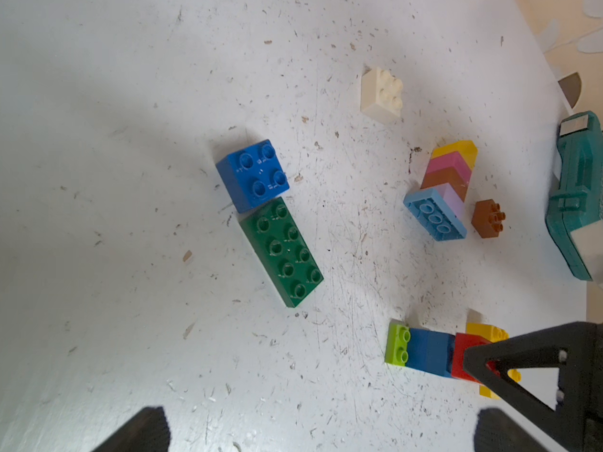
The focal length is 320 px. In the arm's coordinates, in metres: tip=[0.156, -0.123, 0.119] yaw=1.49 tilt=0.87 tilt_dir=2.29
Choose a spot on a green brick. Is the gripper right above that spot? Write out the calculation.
Green brick: at (271, 229)
Where the gripper would land: (196, 358)
Error right in the image ≈ 0.039 m
Error up in the image ≈ 0.071 m
Image right, in the arm's axes = (cos(yaw), sin(yaw)) = (cos(1.49), sin(1.49)) = (0.081, 0.997)
Image up, in the arm's axes = (-sin(yaw), cos(yaw)) = (-0.997, 0.081)
Move = error right × image right + error up × image up = 0.039 × (0.081, 0.997) + 0.071 × (-0.997, 0.081) = (-0.068, 0.045) m
New position = tip + move = (0.156, -0.123) + (-0.068, 0.045) = (0.088, -0.078) m
Distance to move = √((-0.068)² + 0.045²) = 0.082 m
Lined up (within 0.02 m)? 0.082 ≥ 0.02, so no
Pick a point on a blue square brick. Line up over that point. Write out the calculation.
Blue square brick: at (430, 348)
Where the gripper would land: (196, 358)
Error right in the image ≈ 0.178 m
Error up in the image ≈ -0.012 m (measured parallel to the ground, though from here the point appears above the landing spot)
Image right, in the arm's axes = (cos(yaw), sin(yaw)) = (cos(1.49), sin(1.49)) = (0.081, 0.997)
Image up, in the arm's axes = (-sin(yaw), cos(yaw)) = (-0.997, 0.081)
Move = error right × image right + error up × image up = 0.178 × (0.081, 0.997) + (-0.012) × (-0.997, 0.081) = (0.026, 0.176) m
New position = tip + move = (0.156, -0.123) + (0.026, 0.176) = (0.182, 0.053) m
Distance to move = √(0.026² + 0.176²) = 0.178 m
Lined up before the move (within 0.02 m)? 0.178 ≥ 0.02, so no
